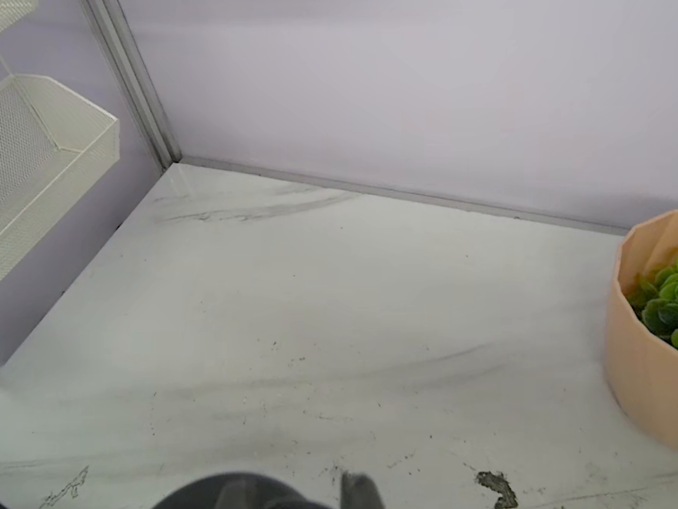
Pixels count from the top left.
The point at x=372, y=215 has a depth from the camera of 63 centimetres.
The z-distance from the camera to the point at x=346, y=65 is 57 centimetres.
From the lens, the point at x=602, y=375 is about 47 centimetres away.
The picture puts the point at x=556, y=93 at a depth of 50 centimetres.
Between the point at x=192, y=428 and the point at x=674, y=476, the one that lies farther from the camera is the point at x=192, y=428.
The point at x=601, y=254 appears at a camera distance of 54 centimetres.
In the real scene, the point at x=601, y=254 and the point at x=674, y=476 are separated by 20 centimetres, point to point.
